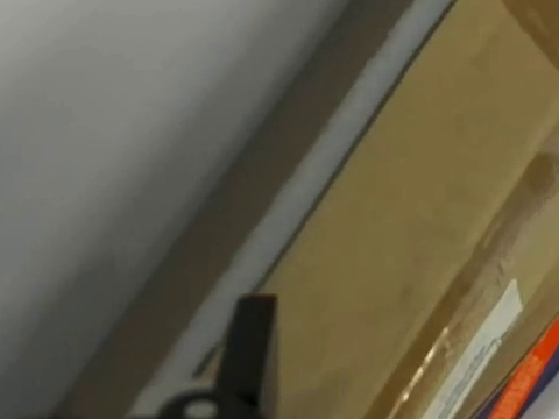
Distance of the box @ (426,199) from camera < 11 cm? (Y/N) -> N.
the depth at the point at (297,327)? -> 0.196 m.
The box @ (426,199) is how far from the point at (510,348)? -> 0.162 m.
